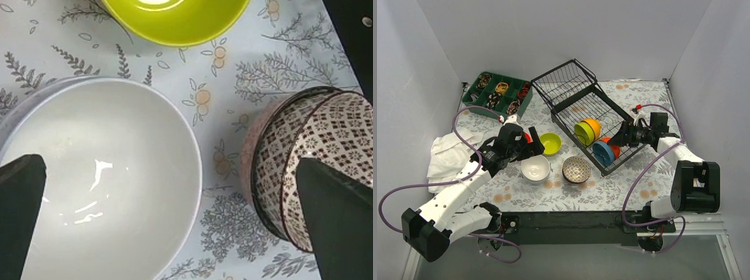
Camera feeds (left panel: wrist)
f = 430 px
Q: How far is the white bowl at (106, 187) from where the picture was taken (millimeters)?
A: roughly 268 millimeters
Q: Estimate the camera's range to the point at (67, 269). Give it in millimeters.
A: roughly 229 millimeters
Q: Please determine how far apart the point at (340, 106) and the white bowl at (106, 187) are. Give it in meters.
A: roughly 0.18 meters
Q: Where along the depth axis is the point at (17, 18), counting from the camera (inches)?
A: roughly 10 inches
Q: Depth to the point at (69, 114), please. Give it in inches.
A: roughly 9 inches
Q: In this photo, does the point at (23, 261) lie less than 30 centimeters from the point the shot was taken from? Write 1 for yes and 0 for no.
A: 1
